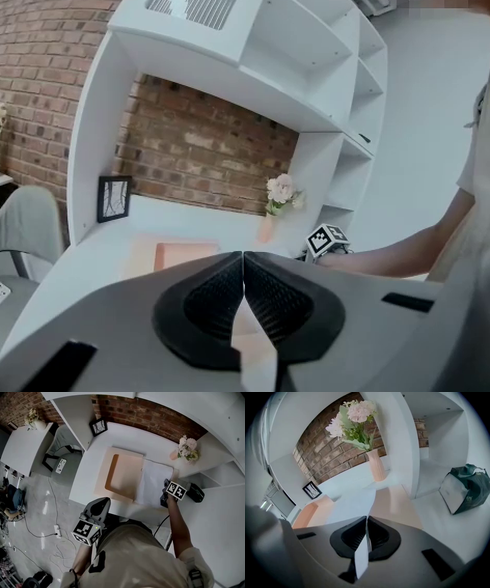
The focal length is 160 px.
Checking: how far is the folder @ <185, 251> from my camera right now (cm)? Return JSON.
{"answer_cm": 44.0}
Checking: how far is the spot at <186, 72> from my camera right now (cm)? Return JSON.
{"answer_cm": 34.0}
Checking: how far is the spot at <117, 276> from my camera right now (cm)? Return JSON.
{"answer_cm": 27.9}
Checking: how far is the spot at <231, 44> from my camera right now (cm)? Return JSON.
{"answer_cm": 24.1}
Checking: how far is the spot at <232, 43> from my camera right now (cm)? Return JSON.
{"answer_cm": 24.1}
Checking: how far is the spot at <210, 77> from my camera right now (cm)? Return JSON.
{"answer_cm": 34.9}
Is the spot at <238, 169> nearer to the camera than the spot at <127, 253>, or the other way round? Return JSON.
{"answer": "spot at <127, 253>"}
